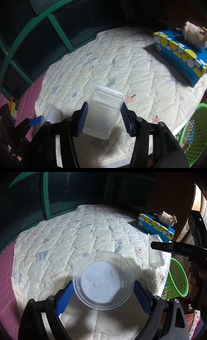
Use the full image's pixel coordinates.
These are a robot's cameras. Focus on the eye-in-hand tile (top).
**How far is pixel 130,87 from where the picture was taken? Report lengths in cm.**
22.0

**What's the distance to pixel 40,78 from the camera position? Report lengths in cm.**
56.7

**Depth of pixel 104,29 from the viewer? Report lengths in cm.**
57.9

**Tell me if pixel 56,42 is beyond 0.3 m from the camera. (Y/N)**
Y

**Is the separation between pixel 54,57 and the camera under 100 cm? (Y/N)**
Y

